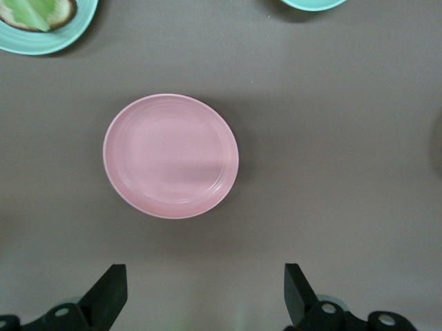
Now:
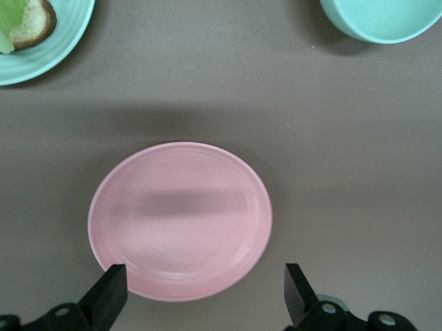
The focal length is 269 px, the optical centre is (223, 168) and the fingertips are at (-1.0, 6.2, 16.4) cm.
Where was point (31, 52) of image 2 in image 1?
[61, 30]
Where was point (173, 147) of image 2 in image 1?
[160, 98]
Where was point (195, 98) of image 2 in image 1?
[177, 61]
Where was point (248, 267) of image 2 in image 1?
[224, 195]
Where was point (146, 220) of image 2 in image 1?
[146, 156]
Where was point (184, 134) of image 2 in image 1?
[170, 88]
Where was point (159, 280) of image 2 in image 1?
[159, 203]
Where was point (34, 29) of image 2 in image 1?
[63, 14]
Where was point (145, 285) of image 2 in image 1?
[148, 206]
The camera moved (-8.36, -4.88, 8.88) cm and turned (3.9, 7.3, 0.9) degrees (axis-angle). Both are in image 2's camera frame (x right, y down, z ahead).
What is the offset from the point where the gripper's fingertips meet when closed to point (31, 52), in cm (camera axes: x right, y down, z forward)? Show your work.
In image 1: (61, 30)
Lens distortion: small, but the parallax is too slight for a reliable depth
Depth ≈ 22.8 cm
Right of the camera ≈ -16.5 cm
Down from the camera ≈ -10.0 cm
From the fingertips = (right, down, depth) - fingertips = (-16.5, -10.0, 22.8) - (-1.0, 6.2, 16.4) = (-15.5, -16.2, 6.4) cm
Would the fingertips close on that exact spot? no
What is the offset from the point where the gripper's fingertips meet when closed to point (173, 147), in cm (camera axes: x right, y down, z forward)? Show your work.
In image 1: (160, 98)
Lens distortion: small
Corrected for the turn = (160, 98) rotated by (-3.9, -7.3, -0.9) degrees = (123, 116)
Shift in x = 123 - 173 = -50 px
Pixels from centre = 123 - 223 = -100 px
Depth = (focal length · move right - pixels from centre · move ahead) / shift = (269 · (-8.36) - (-100) · 8.88) / (-50) = (-2248.84 - (-888)) / (-50) = -1360.84 / (-50) = 27.2 cm
Right of the camera = (x - centre x) · depth / focal length = (173 - 223) · 27.2 / 269 = -5.1 cm
Down from the camera = (y - centre y) · depth / focal length = (147 - 168) · 27.2 / 269 = -2.1 cm
From the fingertips = (right, down, depth) - fingertips = (-5.1, -2.1, 27.2) - (-1.0, 6.2, 16.4) = (-4.1, -8.3, 10.8) cm
Would the fingertips close on that exact spot? no
